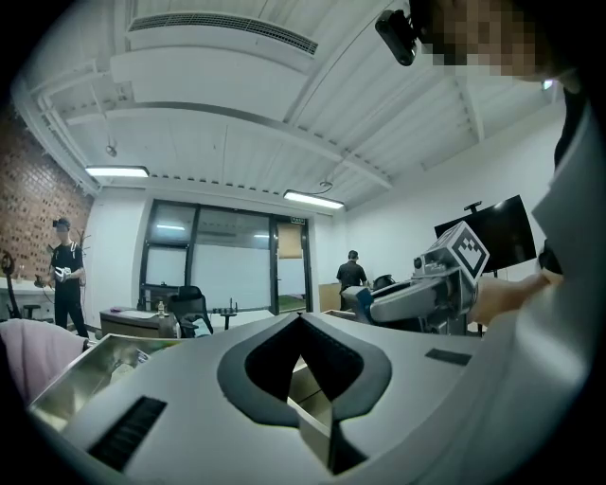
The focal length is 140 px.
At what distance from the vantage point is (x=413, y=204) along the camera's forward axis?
89.39 inches

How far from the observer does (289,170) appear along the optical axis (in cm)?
235.4

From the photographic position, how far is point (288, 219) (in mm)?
3590

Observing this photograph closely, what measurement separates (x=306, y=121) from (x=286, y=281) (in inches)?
118.27

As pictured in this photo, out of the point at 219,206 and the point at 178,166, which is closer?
the point at 178,166

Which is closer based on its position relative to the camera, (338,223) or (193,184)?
(193,184)

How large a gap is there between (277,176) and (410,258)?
9.557 ft

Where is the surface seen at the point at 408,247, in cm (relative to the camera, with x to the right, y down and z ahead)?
(198.7, 10.4, 233.0)

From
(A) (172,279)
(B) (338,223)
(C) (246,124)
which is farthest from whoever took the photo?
(B) (338,223)

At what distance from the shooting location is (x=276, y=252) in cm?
325.0

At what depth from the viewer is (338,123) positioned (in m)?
1.532

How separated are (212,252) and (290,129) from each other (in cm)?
252.5

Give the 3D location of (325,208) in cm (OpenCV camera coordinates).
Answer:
(60.8, -90.4, 378.1)

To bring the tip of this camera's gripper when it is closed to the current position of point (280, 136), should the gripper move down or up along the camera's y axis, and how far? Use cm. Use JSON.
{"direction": "up", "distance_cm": 132.5}

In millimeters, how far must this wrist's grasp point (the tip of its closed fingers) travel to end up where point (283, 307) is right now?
3249

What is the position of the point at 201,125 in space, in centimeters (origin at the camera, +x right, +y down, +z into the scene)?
(-126.9, -146.2, 126.0)

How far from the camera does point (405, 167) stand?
2.245 metres

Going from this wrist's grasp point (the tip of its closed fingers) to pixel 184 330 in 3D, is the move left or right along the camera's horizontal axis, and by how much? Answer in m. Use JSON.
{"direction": "left", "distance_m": 1.213}

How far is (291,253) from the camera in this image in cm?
342.4

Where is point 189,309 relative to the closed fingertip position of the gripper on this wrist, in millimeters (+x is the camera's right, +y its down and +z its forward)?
(-1406, 779, 1293)

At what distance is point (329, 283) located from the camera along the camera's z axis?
136.76 inches

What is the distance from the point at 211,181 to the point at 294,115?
1.993 m

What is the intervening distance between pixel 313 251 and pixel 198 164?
9.995ft

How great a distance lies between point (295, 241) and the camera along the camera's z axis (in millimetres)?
3566

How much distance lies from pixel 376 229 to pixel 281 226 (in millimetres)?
2206

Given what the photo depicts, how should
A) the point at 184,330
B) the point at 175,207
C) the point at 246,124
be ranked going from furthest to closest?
the point at 175,207 > the point at 246,124 > the point at 184,330

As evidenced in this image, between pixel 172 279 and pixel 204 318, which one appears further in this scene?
pixel 172 279
